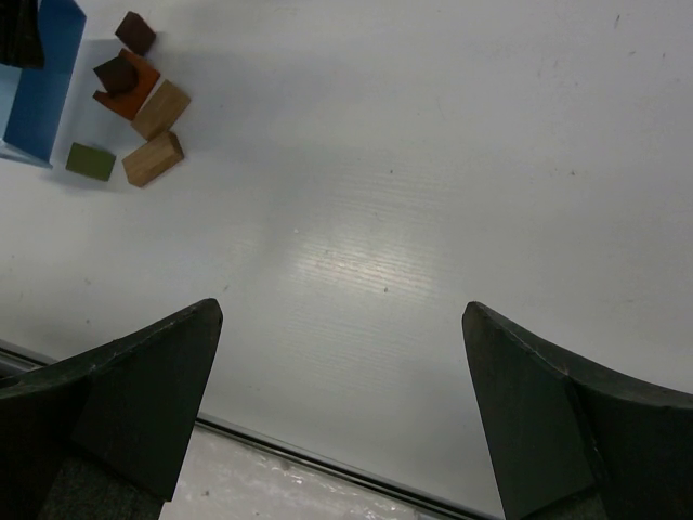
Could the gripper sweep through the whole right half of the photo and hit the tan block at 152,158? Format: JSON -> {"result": "no"}
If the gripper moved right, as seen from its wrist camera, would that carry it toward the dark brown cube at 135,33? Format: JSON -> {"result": "no"}
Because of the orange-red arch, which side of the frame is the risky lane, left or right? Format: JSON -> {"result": "left"}
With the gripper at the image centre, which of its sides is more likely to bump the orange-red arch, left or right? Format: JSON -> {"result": "left"}
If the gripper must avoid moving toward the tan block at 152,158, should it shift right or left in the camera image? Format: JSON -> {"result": "right"}
